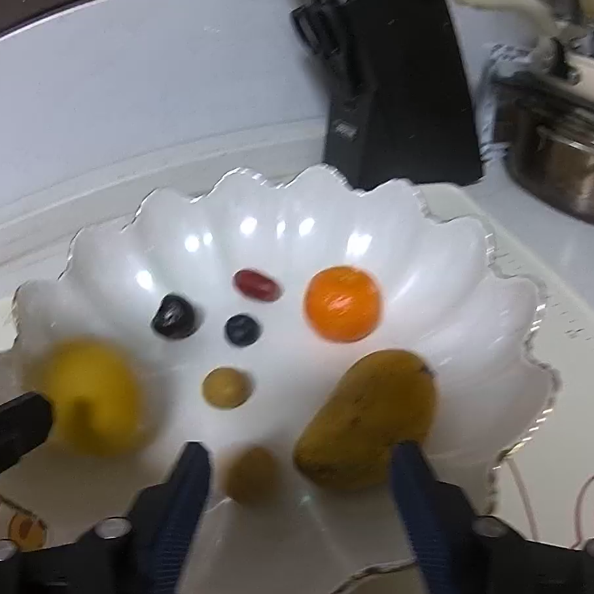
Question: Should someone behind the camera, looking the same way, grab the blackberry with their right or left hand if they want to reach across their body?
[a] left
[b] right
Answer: b

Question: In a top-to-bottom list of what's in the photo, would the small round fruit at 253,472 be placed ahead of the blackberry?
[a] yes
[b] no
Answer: b

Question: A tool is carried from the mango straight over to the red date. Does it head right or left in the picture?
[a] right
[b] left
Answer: b

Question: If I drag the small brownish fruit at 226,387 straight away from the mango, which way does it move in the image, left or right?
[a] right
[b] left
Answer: b

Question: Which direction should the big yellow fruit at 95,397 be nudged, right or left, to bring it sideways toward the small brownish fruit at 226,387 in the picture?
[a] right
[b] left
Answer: a

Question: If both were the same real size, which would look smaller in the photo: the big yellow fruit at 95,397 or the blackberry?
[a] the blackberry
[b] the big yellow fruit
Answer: a

